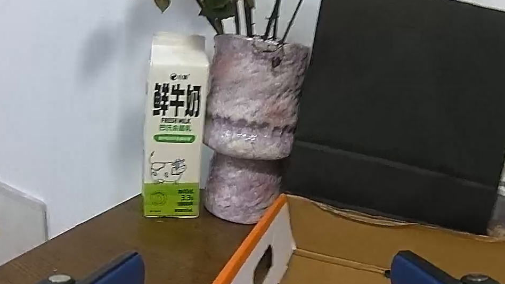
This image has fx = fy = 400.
the milk carton size along longest axis: 232 millimetres.
the pink vase at pixel x=257, y=76 width estimate: 110 millimetres.
the pink vase at pixel x=257, y=76 maximum length: 232 millimetres.
the milk carton measured width: 71 millimetres.
the black paper bag at pixel x=413, y=83 to the milk carton at pixel x=177, y=90 dist: 274 millimetres.
